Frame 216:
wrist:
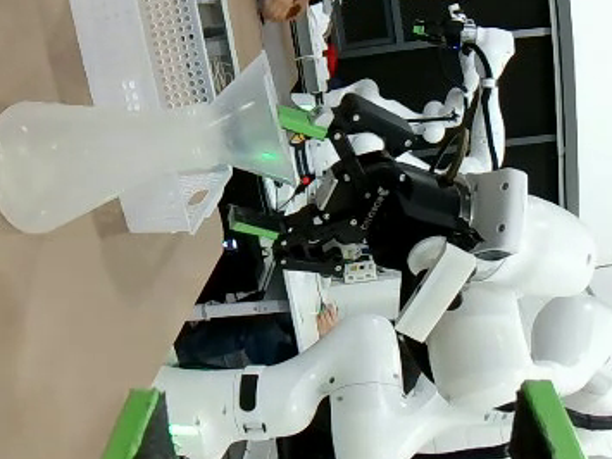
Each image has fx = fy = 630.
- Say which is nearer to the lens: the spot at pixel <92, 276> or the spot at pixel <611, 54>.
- The spot at pixel <92, 276>.
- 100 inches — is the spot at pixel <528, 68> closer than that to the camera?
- No.
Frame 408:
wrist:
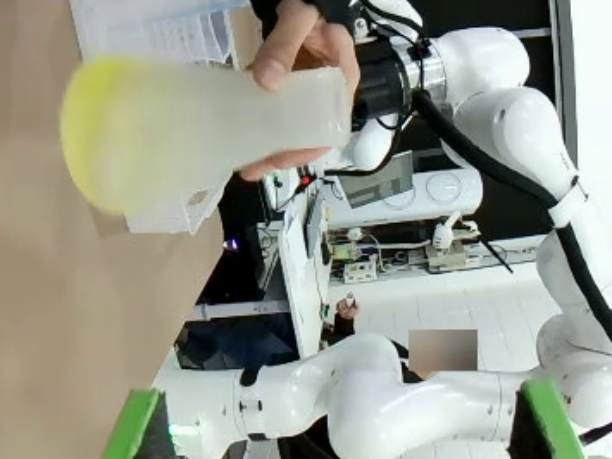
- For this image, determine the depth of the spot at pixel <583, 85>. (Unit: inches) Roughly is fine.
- Approx. 173 inches.
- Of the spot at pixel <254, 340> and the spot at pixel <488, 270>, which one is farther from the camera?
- The spot at pixel <488, 270>.
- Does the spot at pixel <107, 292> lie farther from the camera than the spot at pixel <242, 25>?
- No.
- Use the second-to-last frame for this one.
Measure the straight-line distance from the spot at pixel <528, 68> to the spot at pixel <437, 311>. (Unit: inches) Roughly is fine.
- Approx. 191 inches.
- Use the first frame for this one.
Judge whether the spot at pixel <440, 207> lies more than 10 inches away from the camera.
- Yes.
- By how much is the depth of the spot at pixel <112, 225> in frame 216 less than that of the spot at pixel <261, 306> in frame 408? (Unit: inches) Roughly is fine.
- 61 inches.
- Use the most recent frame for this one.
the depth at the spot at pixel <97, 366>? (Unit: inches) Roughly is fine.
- Approx. 22 inches.
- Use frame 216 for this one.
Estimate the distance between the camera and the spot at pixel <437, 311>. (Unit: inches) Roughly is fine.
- Approx. 16 inches.
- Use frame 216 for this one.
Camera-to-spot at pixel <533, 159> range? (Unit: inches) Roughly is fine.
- Approx. 200 inches.
